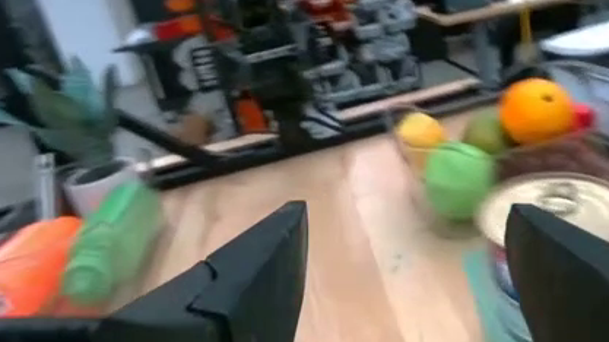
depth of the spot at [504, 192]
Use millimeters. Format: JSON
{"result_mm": 302}

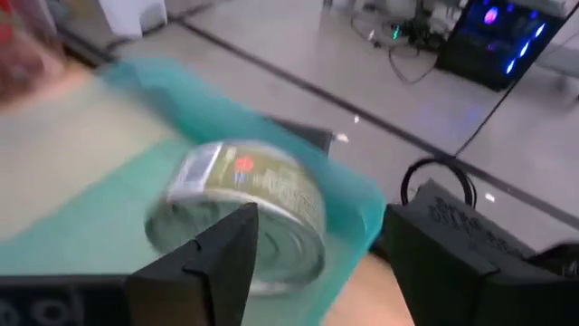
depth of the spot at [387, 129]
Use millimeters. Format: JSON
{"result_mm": 1587}

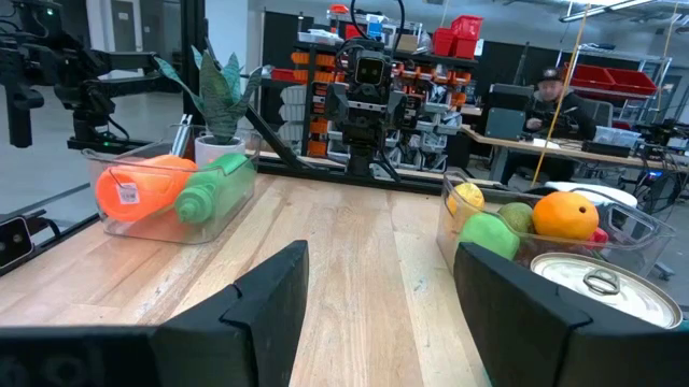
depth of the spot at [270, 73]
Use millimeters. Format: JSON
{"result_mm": 3343}

